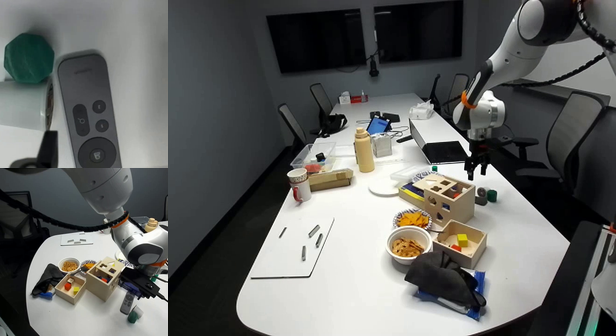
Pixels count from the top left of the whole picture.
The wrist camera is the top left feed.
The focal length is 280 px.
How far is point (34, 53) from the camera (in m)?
0.22
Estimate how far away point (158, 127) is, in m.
0.29
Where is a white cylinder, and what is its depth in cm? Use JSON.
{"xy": [19, 104], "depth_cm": 22.5}
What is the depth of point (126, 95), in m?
0.28
